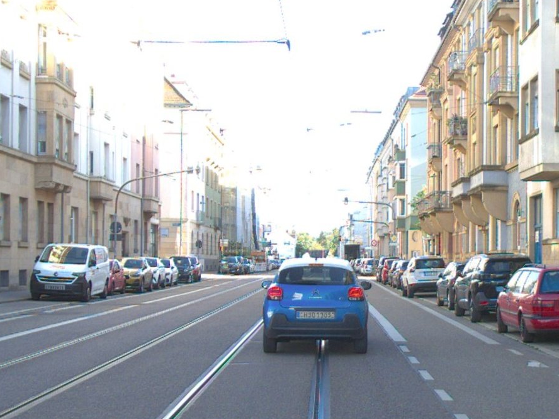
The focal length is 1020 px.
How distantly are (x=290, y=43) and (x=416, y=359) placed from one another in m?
7.79

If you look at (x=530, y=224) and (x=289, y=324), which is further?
(x=530, y=224)

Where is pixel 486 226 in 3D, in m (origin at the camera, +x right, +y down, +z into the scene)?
(9.89, 0.77, 48.01)

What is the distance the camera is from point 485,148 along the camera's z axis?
4847 centimetres

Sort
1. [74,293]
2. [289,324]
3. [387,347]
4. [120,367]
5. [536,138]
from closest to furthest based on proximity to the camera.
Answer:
1. [120,367]
2. [289,324]
3. [387,347]
4. [536,138]
5. [74,293]

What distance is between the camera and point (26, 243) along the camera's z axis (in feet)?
141

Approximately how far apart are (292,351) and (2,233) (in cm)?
2587

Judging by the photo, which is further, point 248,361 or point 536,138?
point 536,138

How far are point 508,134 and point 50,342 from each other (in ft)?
91.0

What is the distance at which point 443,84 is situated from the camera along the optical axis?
220 feet

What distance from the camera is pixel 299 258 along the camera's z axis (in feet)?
55.0

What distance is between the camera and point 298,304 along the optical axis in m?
15.5

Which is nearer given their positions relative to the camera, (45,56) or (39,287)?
(39,287)

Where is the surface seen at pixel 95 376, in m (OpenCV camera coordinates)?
(-2.38, 2.07, 13.37)

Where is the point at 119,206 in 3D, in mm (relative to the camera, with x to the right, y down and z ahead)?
(-9456, -173, 61671)

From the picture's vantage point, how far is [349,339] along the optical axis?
630 inches

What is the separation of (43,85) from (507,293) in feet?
93.1

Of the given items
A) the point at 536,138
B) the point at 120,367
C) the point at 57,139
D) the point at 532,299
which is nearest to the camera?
the point at 120,367

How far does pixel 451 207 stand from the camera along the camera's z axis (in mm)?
60669

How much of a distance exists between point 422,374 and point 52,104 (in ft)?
110

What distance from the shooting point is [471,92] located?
51.8 meters

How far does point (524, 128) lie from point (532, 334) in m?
16.0

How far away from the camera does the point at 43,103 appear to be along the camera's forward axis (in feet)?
146
